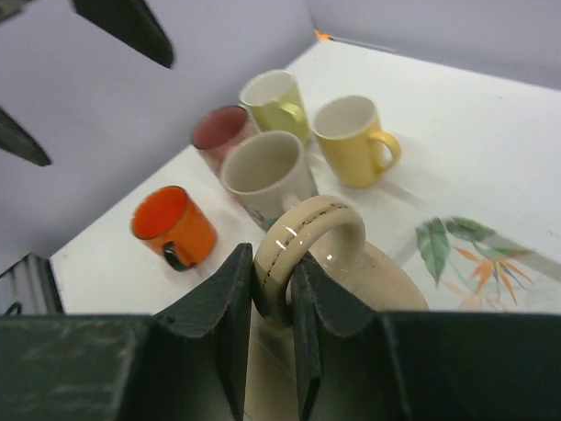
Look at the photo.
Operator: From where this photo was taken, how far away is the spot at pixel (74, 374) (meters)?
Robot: 0.030
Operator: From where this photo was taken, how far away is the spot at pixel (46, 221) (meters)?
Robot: 0.662
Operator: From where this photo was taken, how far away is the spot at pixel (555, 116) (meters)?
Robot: 0.446
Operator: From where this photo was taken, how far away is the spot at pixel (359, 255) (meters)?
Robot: 0.159
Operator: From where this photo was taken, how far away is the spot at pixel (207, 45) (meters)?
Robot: 0.683
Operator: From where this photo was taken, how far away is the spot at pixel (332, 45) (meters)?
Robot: 0.746
